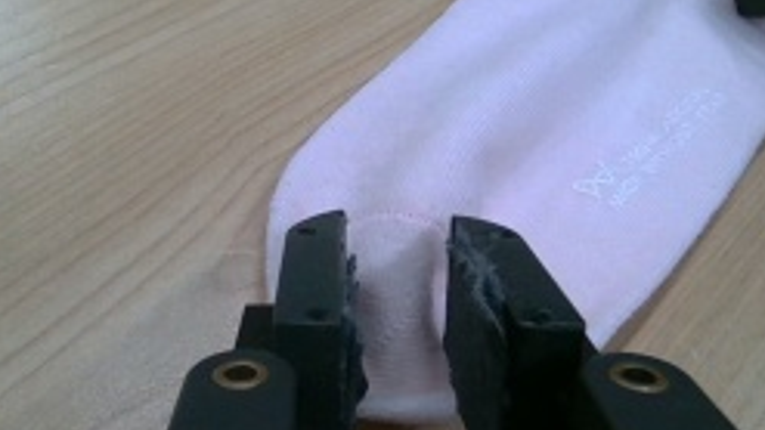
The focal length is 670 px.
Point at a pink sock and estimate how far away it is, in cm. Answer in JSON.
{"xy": [571, 116], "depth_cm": 14.4}
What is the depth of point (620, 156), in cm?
14.2
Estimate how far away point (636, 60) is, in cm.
15.5
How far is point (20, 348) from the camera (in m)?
0.103
